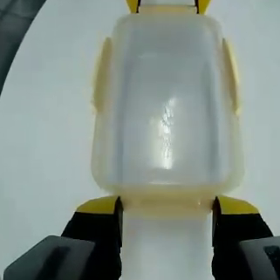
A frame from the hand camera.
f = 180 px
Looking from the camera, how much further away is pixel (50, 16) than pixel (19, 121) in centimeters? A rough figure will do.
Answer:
4 cm
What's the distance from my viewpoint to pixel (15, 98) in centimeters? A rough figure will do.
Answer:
23 cm
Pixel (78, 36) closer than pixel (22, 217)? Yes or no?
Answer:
no
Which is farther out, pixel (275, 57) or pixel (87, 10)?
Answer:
pixel (87, 10)
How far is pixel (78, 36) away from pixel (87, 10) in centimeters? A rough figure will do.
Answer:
6 cm
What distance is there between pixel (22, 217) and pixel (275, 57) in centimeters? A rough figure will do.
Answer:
43 cm
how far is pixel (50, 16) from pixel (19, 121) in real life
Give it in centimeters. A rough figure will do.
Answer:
21 cm
